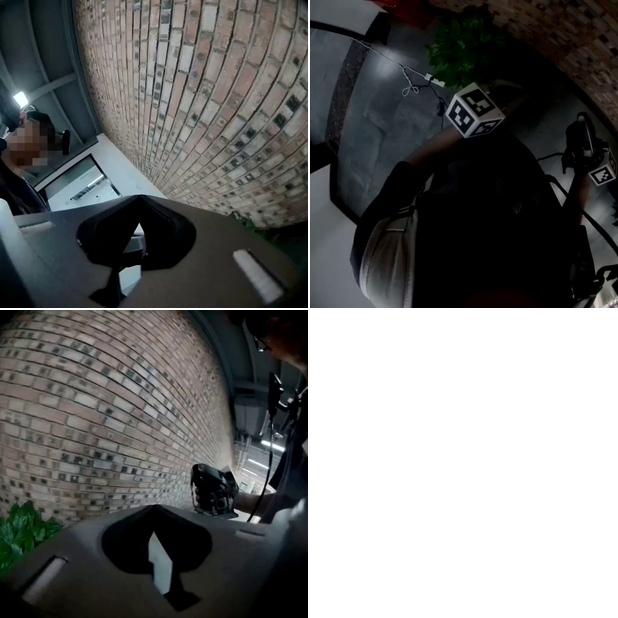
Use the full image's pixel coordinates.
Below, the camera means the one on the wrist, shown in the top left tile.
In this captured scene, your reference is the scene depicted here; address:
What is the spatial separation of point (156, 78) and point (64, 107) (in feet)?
5.23

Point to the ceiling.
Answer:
(32, 61)

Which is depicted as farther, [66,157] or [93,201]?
[93,201]

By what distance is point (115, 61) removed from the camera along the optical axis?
0.51 meters

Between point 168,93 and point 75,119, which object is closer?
point 168,93

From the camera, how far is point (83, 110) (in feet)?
4.60

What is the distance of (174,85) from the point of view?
40.8 cm

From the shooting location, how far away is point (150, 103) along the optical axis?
58.7 centimetres

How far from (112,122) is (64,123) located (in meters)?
0.99

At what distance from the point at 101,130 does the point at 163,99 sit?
193.3cm

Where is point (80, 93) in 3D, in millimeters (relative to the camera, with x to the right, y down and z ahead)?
(-1154, -966, 1160)

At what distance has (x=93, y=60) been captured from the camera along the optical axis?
642mm

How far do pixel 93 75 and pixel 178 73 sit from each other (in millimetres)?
1097

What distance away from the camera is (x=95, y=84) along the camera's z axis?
916 mm

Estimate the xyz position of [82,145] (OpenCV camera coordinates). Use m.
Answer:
(-1.583, -0.166, 1.866)

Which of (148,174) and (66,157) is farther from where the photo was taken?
(66,157)

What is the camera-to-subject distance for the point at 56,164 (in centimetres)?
153.1

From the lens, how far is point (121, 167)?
1767 mm
